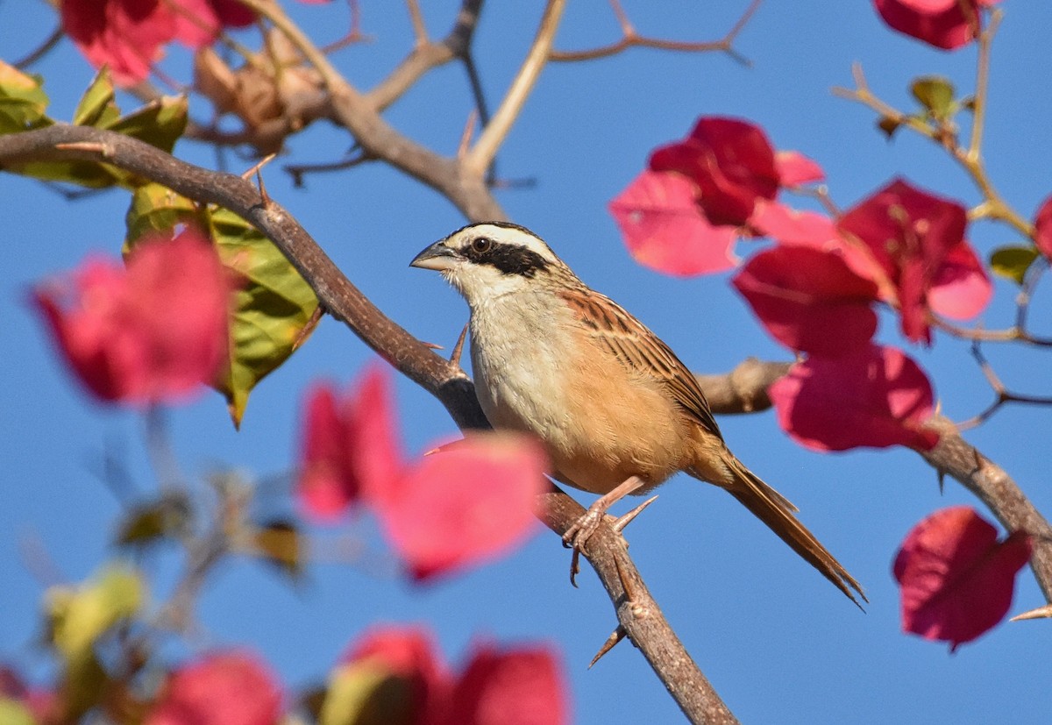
Quick one: depth of the green leaf at (257, 294) (centimetres)?
49.0
Which of these is closer to the viewer: the point at (798, 230) or the point at (530, 343)?
point at (798, 230)
Along the viewing direction, how far away is the point at (181, 309) (centimetres)?
28.4
does the point at (985, 480) sit further than 60 cm away from the lens
No.
